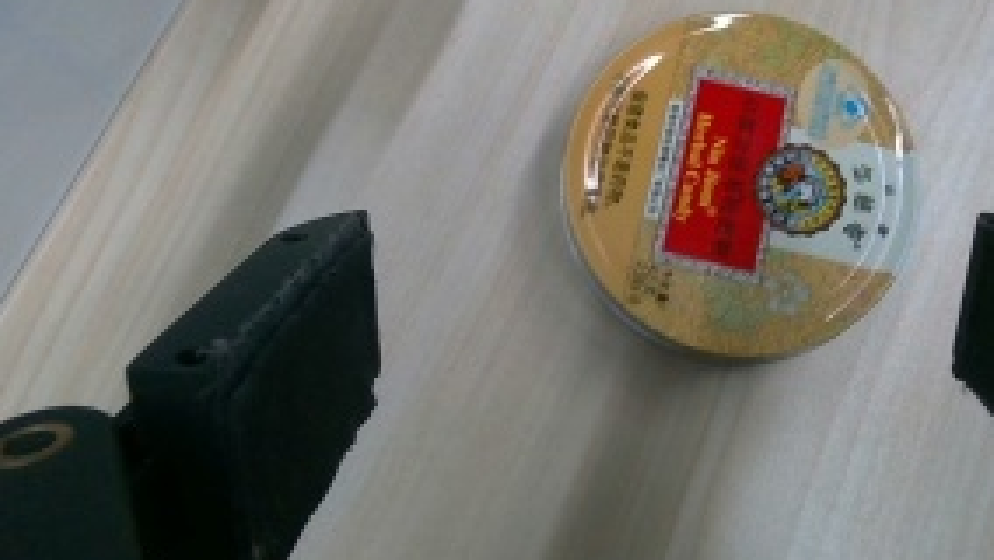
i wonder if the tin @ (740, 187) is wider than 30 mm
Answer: Yes
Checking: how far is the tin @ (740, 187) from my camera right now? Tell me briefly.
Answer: The range from the camera to the tin @ (740, 187) is 14.9 cm.
